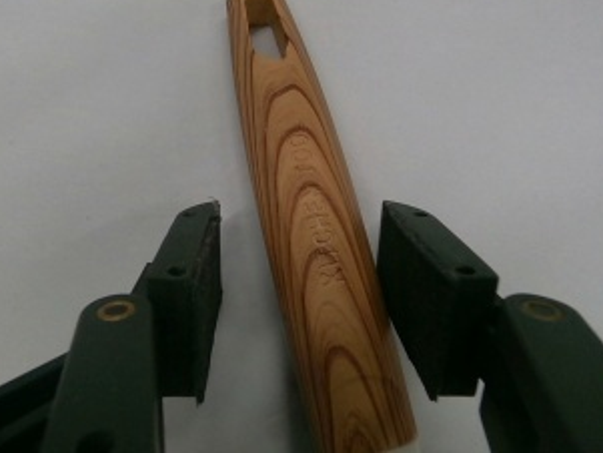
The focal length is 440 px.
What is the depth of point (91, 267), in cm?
11.0
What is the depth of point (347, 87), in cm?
12.2
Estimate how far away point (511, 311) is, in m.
0.064
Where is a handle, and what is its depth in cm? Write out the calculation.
Location: (311, 203)
Endpoints: (262, 235), (359, 209)
Size in the image = √((359 − 262)² + (235 − 209)²) = 100 px
Actual size ≈ 2.3 cm
Depth = focal length × actual size / size in the image = 440 × 2.3 / 100 = 10.1 cm
